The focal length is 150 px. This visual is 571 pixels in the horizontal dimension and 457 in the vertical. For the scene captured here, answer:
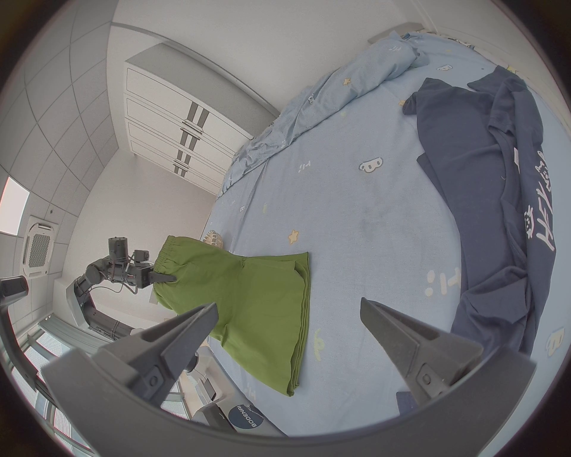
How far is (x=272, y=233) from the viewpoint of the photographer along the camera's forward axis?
451 mm

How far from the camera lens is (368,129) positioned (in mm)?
318

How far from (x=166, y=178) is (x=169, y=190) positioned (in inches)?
8.45

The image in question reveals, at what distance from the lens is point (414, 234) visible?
18.0cm

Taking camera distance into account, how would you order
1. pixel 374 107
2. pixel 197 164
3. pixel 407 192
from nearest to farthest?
pixel 407 192 → pixel 374 107 → pixel 197 164

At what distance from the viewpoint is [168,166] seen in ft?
6.37

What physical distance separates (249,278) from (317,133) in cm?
53.6

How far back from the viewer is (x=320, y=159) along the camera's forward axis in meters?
0.42

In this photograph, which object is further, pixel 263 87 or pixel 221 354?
pixel 263 87

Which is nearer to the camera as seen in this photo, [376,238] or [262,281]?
[376,238]

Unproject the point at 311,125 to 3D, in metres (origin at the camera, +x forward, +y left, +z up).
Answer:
(0.541, -0.103, 0.413)

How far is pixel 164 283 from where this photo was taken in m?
0.33

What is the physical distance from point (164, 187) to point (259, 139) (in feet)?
7.75

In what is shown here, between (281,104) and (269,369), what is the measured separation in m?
1.95

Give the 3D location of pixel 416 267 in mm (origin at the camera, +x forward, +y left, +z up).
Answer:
(163, -174, -51)

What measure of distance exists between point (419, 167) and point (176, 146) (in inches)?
88.53

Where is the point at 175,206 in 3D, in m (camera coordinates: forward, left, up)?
(2.430, 1.986, 0.414)

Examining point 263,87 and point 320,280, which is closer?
point 320,280

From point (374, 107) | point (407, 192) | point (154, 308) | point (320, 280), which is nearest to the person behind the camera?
point (407, 192)

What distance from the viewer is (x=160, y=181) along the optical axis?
2.17 m

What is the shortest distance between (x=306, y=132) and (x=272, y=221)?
15.98 inches

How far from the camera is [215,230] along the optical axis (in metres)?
0.98

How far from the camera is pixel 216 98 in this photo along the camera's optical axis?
3.462 feet
